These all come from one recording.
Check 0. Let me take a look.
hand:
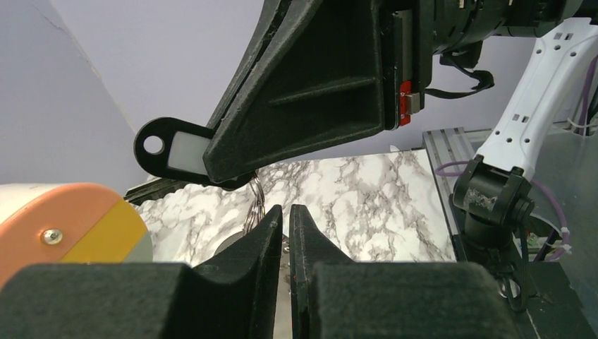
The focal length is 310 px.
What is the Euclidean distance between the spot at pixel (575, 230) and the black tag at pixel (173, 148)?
58.0 cm
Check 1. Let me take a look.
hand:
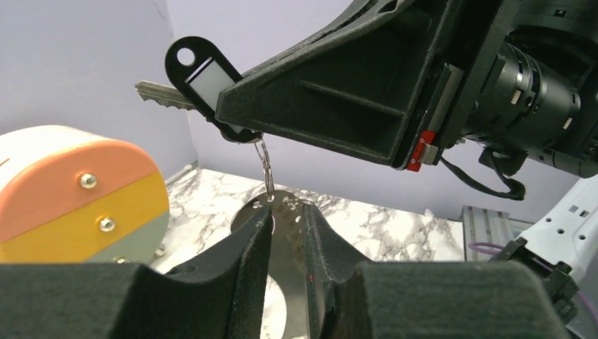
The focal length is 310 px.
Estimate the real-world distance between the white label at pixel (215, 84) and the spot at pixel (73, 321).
11.3 cm
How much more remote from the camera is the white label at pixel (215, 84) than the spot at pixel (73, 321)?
9.9 cm
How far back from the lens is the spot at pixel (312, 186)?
81.6 cm
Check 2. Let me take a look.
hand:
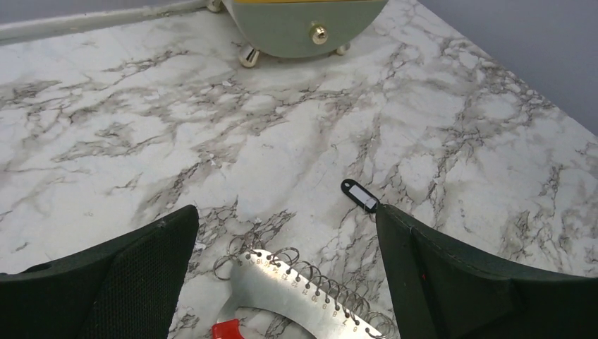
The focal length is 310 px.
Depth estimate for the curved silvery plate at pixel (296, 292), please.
25.8 cm
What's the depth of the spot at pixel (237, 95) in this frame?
36.6 cm
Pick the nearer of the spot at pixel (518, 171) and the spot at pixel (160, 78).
the spot at pixel (160, 78)
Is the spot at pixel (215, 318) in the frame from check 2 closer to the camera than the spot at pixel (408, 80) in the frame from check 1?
no
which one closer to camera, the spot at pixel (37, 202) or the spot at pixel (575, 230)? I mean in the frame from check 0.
the spot at pixel (37, 202)
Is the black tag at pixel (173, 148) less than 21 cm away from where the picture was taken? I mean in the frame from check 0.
yes
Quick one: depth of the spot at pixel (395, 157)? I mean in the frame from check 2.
37.6 cm
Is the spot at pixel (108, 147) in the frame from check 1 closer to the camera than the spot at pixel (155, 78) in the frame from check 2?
no
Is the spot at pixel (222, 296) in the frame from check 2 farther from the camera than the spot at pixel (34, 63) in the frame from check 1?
no
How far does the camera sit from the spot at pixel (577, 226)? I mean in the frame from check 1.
34.1 cm
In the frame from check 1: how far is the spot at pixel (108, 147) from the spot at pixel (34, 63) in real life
23.4 cm
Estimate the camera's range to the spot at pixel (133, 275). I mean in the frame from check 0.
3.3 cm
